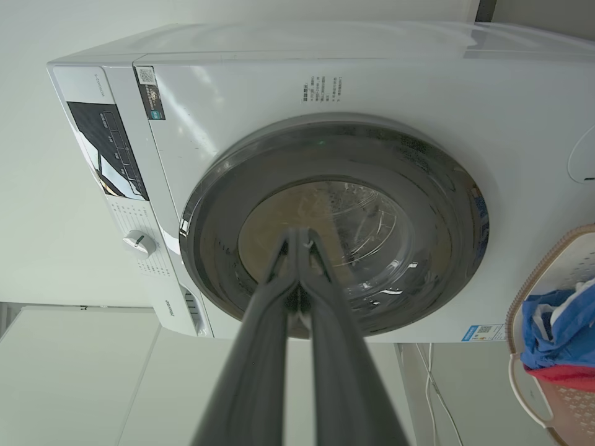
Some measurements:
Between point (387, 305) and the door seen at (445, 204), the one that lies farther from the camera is point (387, 305).
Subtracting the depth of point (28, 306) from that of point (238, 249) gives -902 millimeters.
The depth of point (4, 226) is 1092 millimeters.
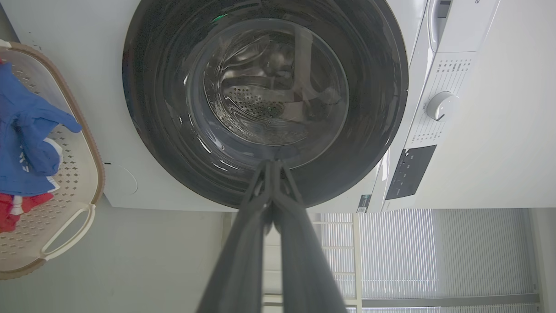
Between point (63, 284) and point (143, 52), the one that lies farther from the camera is point (63, 284).
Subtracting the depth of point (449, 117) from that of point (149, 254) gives 426 millimeters.
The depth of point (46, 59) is 325 millimeters.
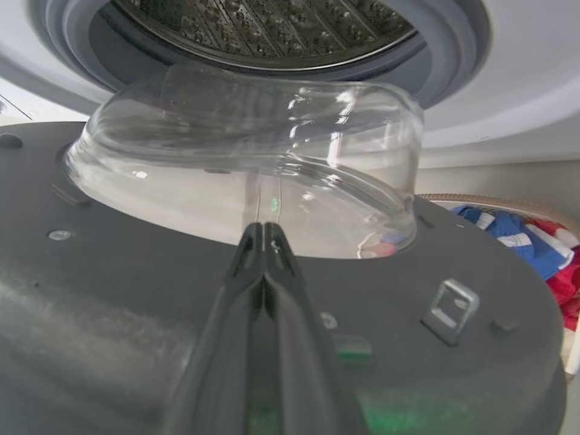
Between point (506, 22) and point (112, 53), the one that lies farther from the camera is point (112, 53).
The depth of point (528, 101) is 262 millimeters.
